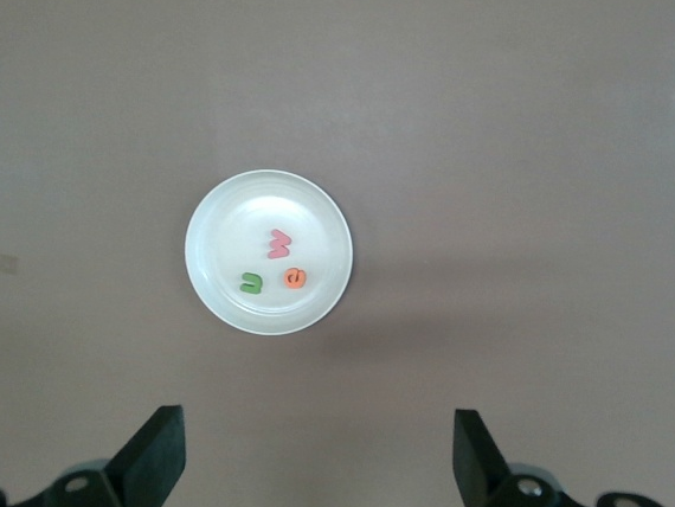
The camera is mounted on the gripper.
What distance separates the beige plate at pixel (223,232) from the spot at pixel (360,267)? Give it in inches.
6.8 in
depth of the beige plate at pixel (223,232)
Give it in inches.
22.3 in
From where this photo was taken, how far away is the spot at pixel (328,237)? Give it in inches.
21.9 in
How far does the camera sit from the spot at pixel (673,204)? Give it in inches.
21.1 in
